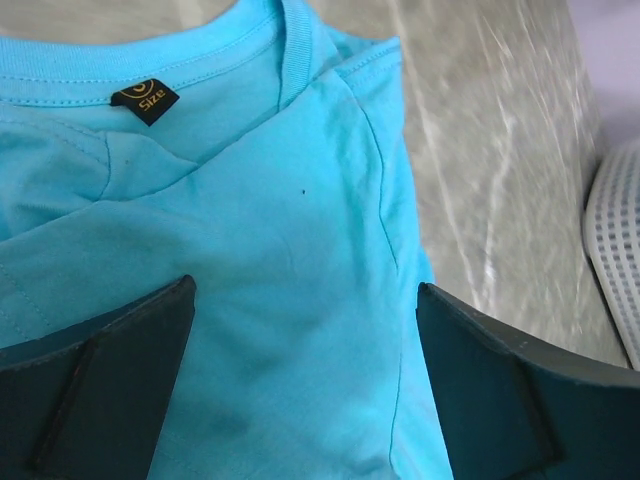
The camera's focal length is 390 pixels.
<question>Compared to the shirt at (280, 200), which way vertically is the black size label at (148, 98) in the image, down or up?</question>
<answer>up</answer>
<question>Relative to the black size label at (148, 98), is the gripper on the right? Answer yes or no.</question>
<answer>yes</answer>
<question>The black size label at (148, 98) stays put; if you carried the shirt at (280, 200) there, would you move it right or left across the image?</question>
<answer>left</answer>
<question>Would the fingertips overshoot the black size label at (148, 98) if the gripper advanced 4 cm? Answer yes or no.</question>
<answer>no</answer>
